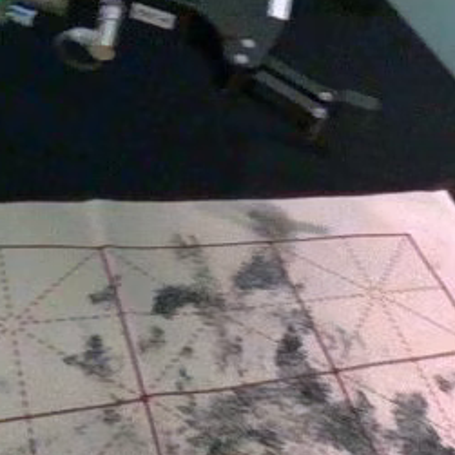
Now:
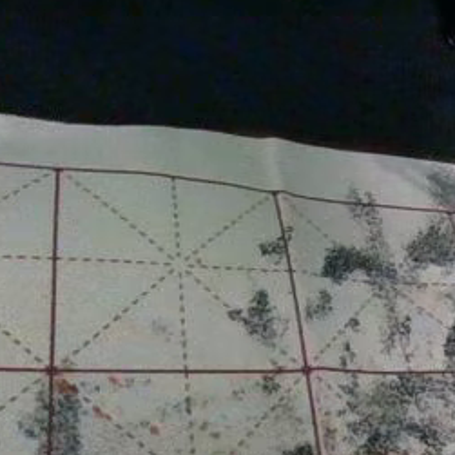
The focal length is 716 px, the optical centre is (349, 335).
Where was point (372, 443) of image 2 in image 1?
[213, 452]
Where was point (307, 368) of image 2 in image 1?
[145, 397]
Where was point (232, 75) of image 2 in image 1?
[50, 149]
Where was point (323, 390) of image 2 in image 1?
[162, 413]
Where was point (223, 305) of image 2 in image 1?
[59, 353]
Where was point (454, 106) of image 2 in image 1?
[267, 149]
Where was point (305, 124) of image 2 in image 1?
[125, 183]
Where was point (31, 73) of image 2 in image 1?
out of view
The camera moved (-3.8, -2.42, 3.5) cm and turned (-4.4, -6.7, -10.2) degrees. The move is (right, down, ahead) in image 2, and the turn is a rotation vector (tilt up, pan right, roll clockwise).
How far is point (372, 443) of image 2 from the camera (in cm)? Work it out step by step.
In image 1: (213, 452)
Lens distortion: small
With the camera's turn undone = (213, 452) rotated by (4.4, 6.7, 10.2) degrees = (285, 377)
Disparity in x = 285 - 372 = -87 px
Pixels from centre = 285 - 349 = -64 px
Depth = (focal length * move right - pixels from centre * move ahead) / disparity = (716 * (-3.8) - (-64) * 3.5) / (-87) = (-2720.8 - (-224)) / (-87) = -2496.8 / (-87) = 28.7 cm
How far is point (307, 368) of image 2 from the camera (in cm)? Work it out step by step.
In image 1: (145, 397)
Lens distortion: small
With the camera's turn undone = (145, 397) rotated by (4.4, 6.7, 10.2) degrees = (230, 312)
Disparity in x = 230 - 307 = -77 px
Pixels from centre = 230 - 349 = -119 px
Depth = (focal length * move right - pixels from centre * move ahead) / disparity = (716 * (-3.8) - (-119) * 3.5) / (-77) = (-2720.8 - (-416.5)) / (-77) = -2304.3 / (-77) = 29.9 cm
